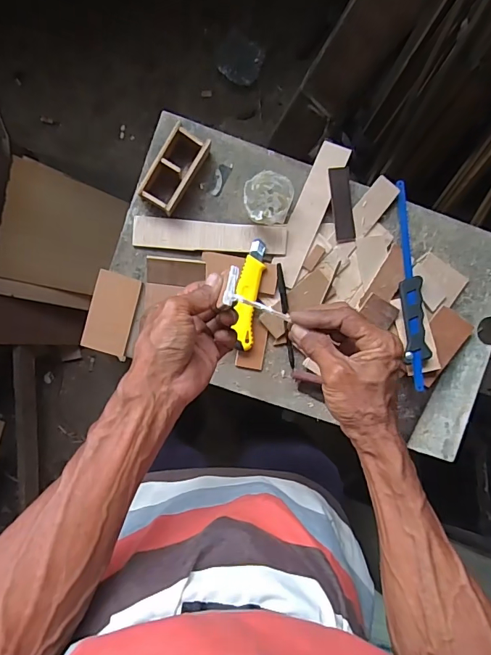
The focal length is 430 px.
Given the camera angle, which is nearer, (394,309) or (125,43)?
(394,309)

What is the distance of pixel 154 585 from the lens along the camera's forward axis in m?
0.323

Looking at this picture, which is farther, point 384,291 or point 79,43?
point 79,43

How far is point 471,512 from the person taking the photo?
1.003m

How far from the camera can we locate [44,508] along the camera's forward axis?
0.983 ft

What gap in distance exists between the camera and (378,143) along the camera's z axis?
1.079 meters

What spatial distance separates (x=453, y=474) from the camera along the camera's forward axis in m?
1.045

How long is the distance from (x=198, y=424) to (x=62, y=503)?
816mm

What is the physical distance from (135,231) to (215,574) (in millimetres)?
451

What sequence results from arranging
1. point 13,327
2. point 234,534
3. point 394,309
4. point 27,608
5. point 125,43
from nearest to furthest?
point 27,608 < point 234,534 < point 394,309 < point 13,327 < point 125,43

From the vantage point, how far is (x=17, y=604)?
271 millimetres

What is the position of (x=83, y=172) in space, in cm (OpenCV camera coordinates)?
(-44.4, -42.4, 119.5)

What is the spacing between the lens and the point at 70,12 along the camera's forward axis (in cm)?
113.1

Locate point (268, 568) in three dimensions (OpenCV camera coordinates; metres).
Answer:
(0.018, 0.187, 0.337)

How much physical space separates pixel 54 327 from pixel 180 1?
2.878 ft

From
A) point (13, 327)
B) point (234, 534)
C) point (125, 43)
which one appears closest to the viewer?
point (234, 534)

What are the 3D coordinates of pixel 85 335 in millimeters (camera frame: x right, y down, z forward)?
(-225, 11, 610)

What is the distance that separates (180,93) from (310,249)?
0.809 m

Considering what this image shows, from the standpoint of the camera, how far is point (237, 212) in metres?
0.628

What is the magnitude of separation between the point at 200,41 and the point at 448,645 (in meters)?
1.337

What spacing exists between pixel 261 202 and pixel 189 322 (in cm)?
32.9

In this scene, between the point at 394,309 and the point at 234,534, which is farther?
the point at 394,309

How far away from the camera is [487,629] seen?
0.300 m
